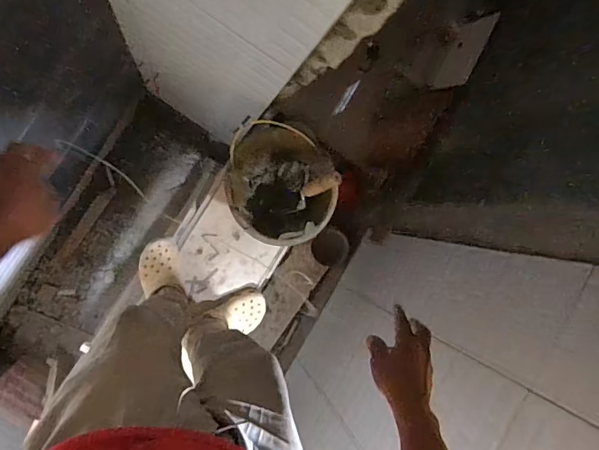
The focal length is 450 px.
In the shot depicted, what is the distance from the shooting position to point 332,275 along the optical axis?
9.047 ft

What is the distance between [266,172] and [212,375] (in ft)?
2.199

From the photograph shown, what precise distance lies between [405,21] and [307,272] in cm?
160.5

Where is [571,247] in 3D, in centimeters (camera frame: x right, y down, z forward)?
(76.1, 6.1, 132.6)

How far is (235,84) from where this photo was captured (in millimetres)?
2586

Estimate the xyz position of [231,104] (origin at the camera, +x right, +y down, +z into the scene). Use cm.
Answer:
(-41.1, -72.5, 263.9)

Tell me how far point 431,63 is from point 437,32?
16.8 cm

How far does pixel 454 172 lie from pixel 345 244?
90.5 cm

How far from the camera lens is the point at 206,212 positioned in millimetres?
1328

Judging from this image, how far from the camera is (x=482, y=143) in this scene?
1.764 metres

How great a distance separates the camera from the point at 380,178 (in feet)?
8.720

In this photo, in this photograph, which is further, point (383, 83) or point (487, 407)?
point (383, 83)

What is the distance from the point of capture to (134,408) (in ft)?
1.607

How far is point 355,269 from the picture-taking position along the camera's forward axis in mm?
2427

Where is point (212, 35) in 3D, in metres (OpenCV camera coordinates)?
(-0.497, -1.078, 2.462)

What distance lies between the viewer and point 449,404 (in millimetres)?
1208

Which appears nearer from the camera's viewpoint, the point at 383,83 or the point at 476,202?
the point at 476,202

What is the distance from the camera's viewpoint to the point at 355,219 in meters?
2.679

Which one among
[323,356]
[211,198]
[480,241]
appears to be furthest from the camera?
[323,356]

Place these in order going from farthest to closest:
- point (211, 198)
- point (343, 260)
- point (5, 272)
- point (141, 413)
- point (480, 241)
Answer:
point (343, 260), point (5, 272), point (480, 241), point (211, 198), point (141, 413)

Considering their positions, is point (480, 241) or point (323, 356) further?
point (323, 356)

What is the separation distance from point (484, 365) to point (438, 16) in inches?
82.73

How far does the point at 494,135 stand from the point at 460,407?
0.991 m
